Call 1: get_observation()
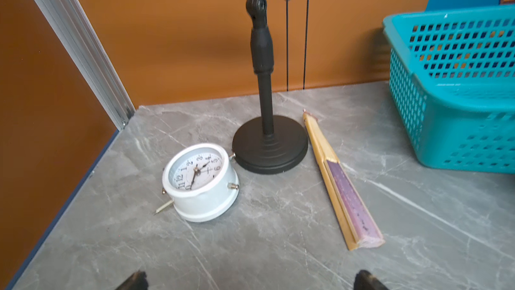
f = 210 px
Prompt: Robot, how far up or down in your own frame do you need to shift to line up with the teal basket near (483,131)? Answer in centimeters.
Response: 2.0 cm up.

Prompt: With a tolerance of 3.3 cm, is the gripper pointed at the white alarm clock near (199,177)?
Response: No.

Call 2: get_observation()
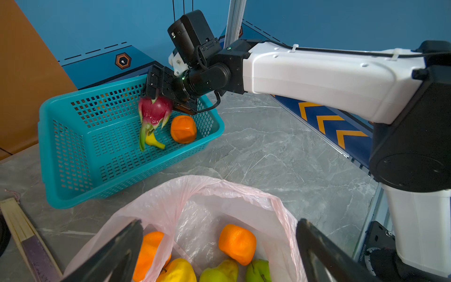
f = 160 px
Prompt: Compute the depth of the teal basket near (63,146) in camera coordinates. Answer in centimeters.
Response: 34.4 cm.

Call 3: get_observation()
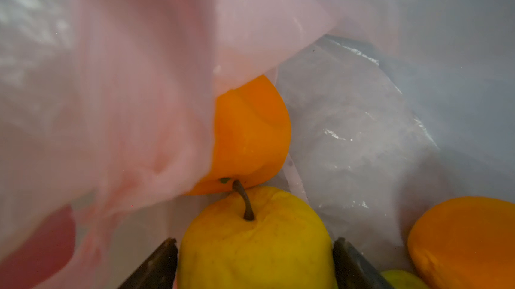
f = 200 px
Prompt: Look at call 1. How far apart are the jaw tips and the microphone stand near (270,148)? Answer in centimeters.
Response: 22.1 cm.

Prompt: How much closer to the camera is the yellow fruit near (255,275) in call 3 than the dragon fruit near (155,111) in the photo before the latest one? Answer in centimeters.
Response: 29.1 cm.

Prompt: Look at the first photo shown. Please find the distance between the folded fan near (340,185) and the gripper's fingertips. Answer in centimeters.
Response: 18.4 cm.

